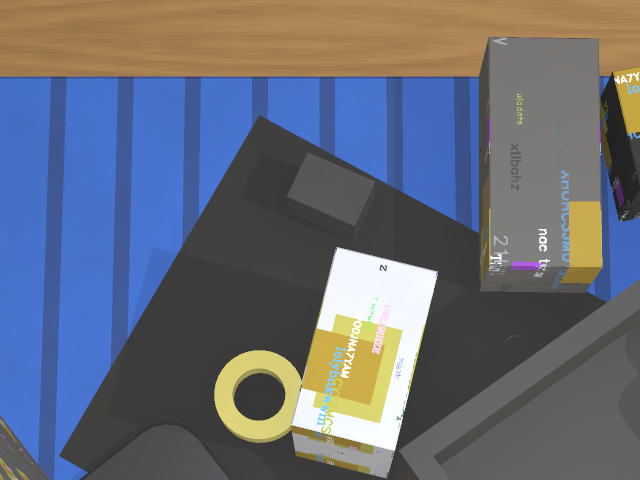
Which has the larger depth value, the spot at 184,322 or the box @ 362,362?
the spot at 184,322
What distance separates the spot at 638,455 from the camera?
117 cm
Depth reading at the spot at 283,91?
122 cm
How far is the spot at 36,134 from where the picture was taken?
122 cm
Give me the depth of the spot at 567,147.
113 cm
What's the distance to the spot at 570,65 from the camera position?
114 cm
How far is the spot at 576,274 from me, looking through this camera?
114 cm
